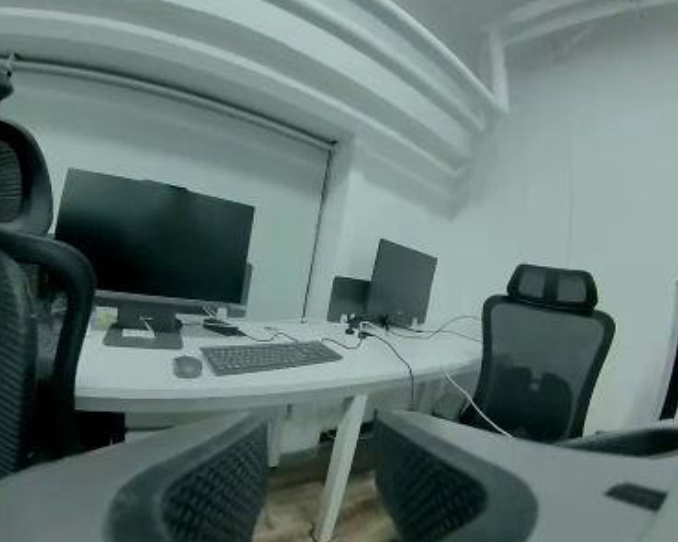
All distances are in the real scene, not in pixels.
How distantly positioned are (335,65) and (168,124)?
0.854 metres

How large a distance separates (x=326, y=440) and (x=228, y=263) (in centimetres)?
129.9

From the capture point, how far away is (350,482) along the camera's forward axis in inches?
45.72

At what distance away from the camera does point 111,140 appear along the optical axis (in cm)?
94.0

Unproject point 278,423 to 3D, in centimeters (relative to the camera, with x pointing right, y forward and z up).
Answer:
(-28.4, 120.4, -73.5)

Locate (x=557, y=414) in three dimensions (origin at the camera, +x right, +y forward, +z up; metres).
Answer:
(0.818, 0.818, -0.518)

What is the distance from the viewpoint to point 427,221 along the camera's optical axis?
6.091 feet

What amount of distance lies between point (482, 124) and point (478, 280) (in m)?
1.004

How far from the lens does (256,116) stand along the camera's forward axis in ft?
4.203

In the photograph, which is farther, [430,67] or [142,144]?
[430,67]

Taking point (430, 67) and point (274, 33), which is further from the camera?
point (430, 67)

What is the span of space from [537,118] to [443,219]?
977 millimetres

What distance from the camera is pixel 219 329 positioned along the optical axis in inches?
34.62

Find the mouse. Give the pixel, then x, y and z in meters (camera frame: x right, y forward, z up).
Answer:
(186,366), at (-0.325, 0.523, -0.205)

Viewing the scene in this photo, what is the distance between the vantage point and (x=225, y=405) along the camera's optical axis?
527 mm

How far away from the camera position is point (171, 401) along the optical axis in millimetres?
456

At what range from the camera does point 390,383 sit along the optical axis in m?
0.817
